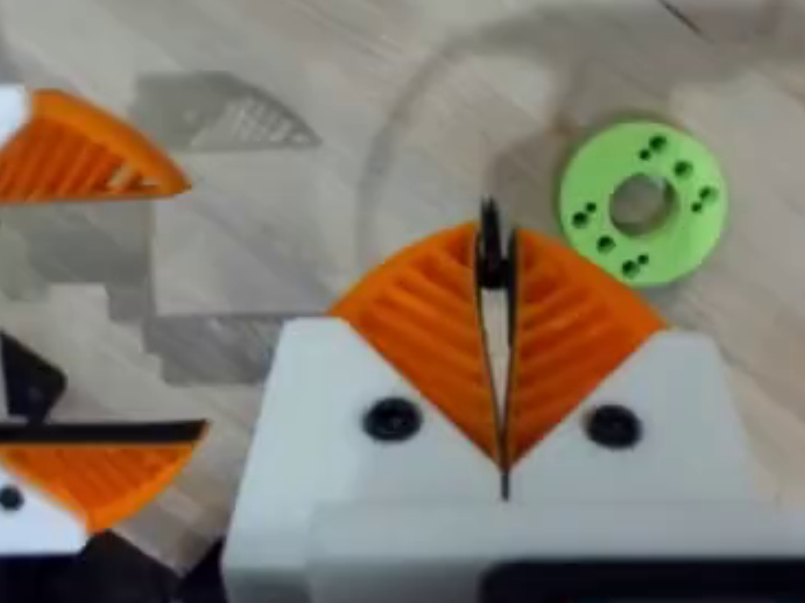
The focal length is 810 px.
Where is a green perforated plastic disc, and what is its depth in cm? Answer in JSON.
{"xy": [641, 152], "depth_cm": 43.3}
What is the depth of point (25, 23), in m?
0.442
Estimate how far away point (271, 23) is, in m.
0.439
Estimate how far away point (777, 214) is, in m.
0.451
